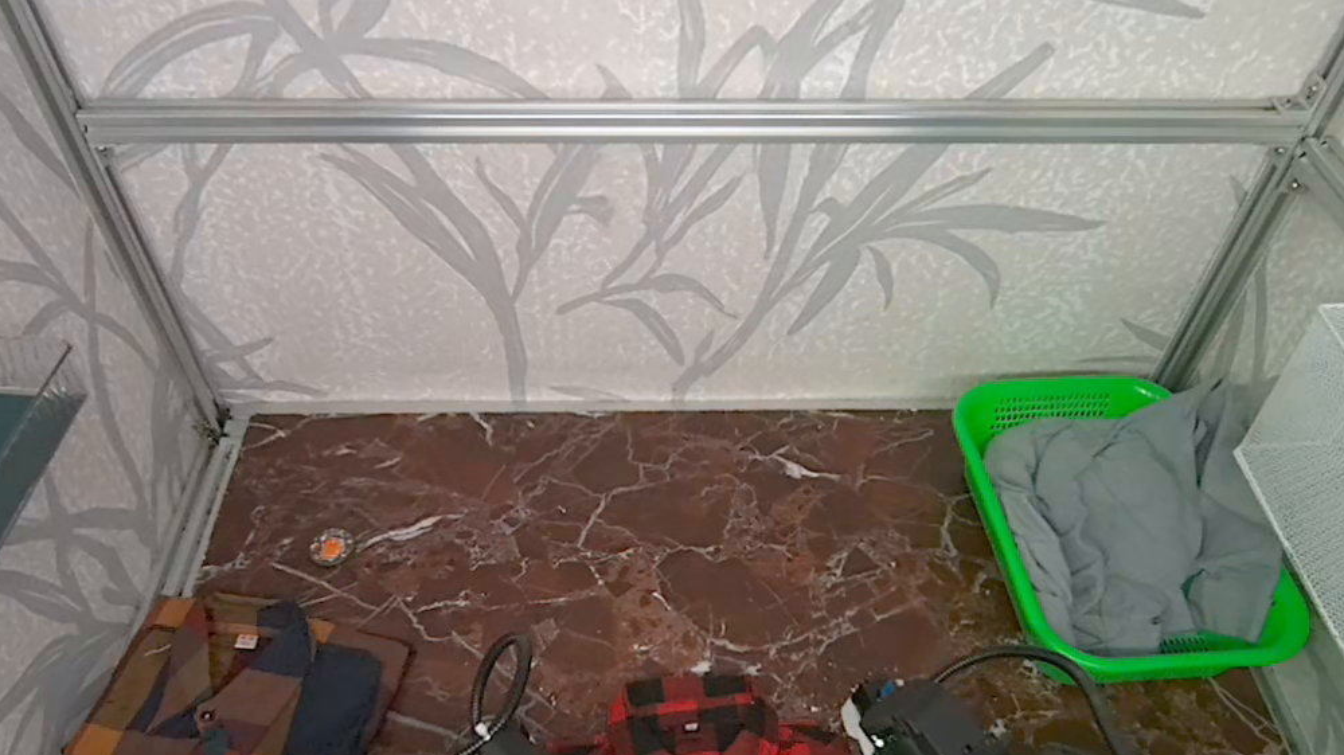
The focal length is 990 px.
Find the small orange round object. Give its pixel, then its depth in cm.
(328, 547), 110.2 cm
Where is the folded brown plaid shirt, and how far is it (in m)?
(208, 649), 0.969 m
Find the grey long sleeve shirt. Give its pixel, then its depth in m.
(1144, 527), 1.097 m
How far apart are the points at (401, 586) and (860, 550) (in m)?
0.51
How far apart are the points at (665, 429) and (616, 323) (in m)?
0.15
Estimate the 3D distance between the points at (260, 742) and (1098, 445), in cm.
94.7
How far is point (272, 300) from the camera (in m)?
1.16
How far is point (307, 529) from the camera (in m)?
1.13
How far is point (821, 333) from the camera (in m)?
1.21
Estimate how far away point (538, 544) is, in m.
1.12
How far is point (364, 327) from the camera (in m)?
1.20
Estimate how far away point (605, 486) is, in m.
1.17
